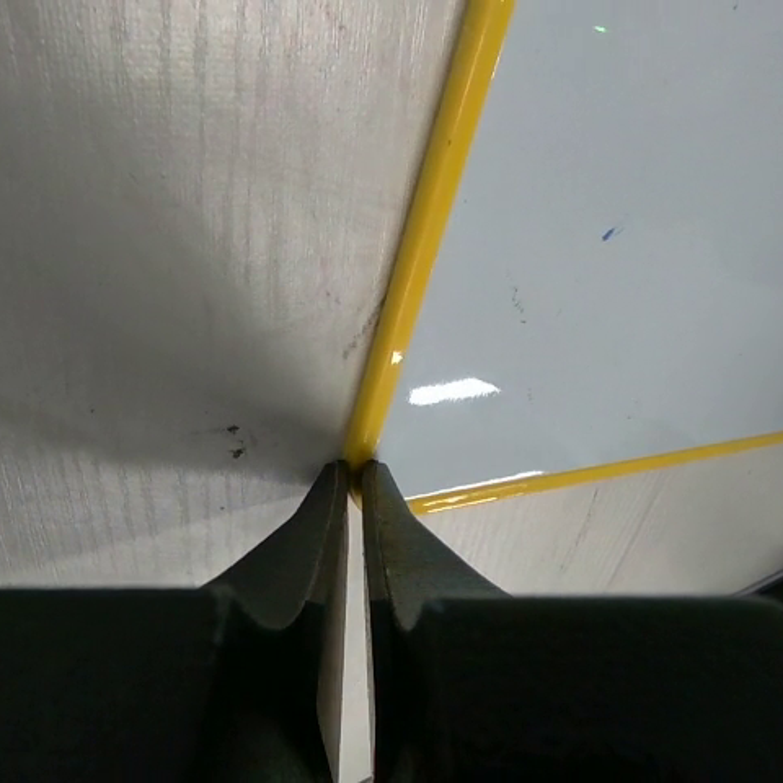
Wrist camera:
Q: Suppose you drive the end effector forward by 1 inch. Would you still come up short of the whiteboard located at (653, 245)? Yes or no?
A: Yes.
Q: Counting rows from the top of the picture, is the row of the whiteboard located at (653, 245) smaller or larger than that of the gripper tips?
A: The row number is smaller for the whiteboard located at (653, 245).
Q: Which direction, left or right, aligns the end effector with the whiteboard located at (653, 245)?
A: Right, as far as I can tell.
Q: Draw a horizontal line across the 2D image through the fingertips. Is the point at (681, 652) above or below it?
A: In the 2D image, the point at (681, 652) is below the fingertips.
